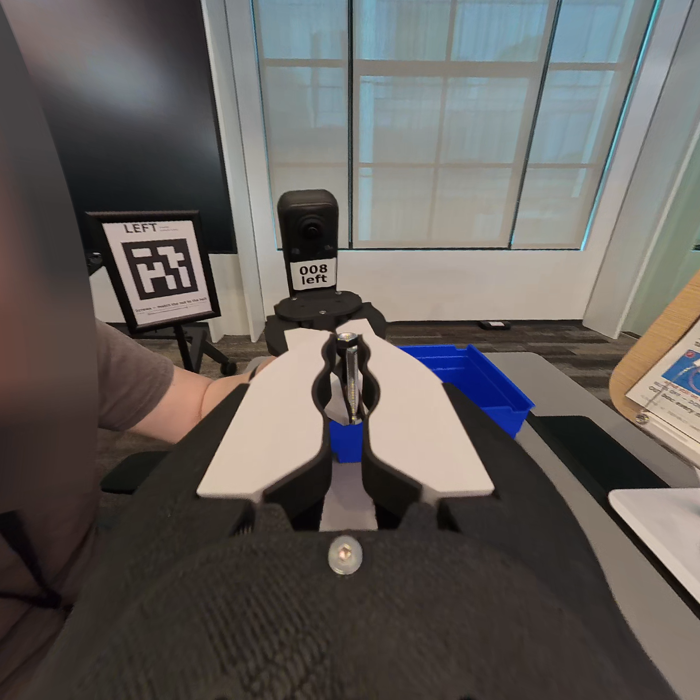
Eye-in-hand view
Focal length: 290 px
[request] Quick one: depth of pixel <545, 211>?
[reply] about 2756 mm
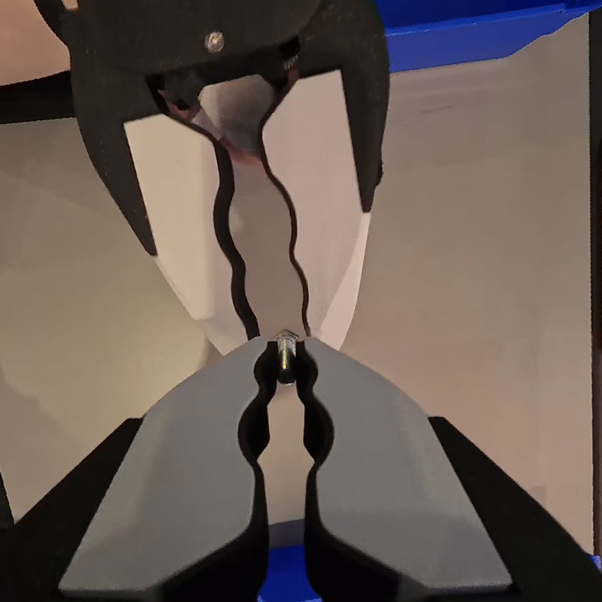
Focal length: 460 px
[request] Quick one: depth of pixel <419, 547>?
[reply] about 65 mm
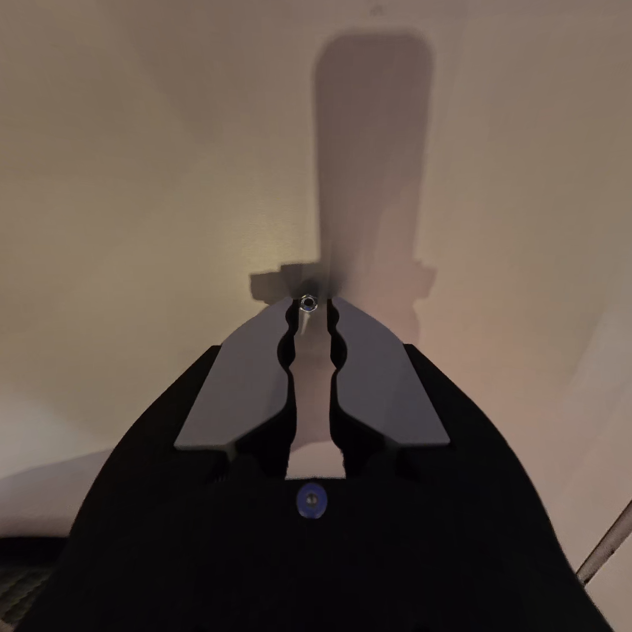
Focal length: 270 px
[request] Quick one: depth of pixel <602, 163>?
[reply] about 122 mm
